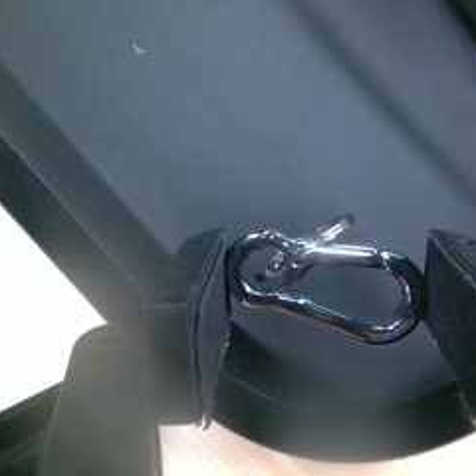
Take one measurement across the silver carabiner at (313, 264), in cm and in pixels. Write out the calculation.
Real span ≈ 4.4 cm
Edges: (238, 241), (427, 300)
Span in pixels = √((427 - 238)² + (300 - 241)²) = 198 px
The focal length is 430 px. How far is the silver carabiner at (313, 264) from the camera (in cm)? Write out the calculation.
Distance from the camera = focal length · real span / span in pixels = 430 · 4.4 / 198 = 9.6 cm
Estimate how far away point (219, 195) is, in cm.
15.1
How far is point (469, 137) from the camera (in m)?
0.150
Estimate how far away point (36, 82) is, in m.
0.148
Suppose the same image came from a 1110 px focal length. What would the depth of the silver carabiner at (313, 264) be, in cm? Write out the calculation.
Distance from the camera = focal length · real span / span in pixels = 1110 · 4.4 / 198 = 24.7 cm
